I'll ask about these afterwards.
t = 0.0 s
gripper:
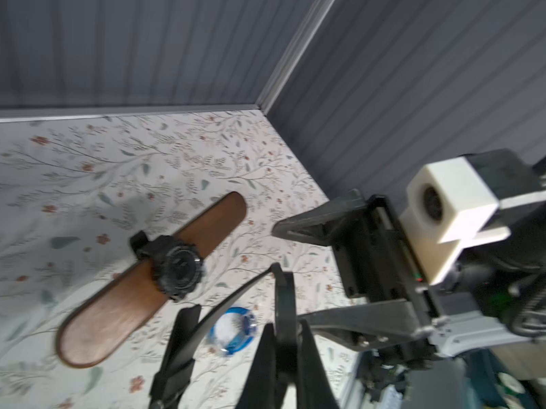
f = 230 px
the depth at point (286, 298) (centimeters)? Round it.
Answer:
approx. 8 centimetres
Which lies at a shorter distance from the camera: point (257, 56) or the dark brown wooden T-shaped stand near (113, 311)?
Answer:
the dark brown wooden T-shaped stand near (113, 311)
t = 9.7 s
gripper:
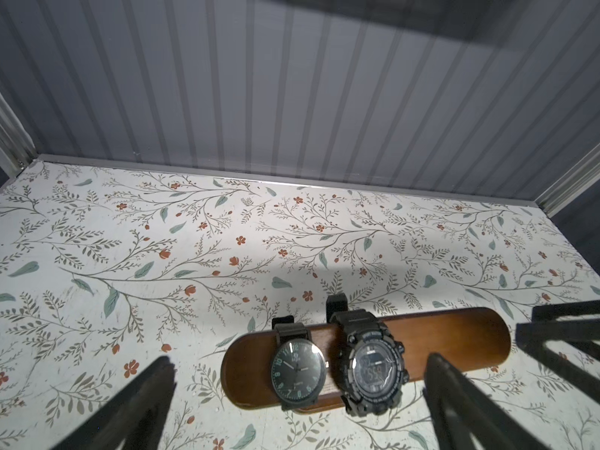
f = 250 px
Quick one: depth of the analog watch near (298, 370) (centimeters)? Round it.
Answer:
approx. 17 centimetres
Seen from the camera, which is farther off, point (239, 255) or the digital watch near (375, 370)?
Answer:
point (239, 255)
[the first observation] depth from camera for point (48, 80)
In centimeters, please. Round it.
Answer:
approx. 41 centimetres
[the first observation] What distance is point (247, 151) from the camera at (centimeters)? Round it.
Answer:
approx. 68 centimetres
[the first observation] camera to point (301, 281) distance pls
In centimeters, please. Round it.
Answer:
approx. 53 centimetres
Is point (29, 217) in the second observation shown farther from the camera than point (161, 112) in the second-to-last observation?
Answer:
no
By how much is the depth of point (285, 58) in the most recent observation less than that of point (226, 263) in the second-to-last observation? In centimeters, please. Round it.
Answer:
6 centimetres
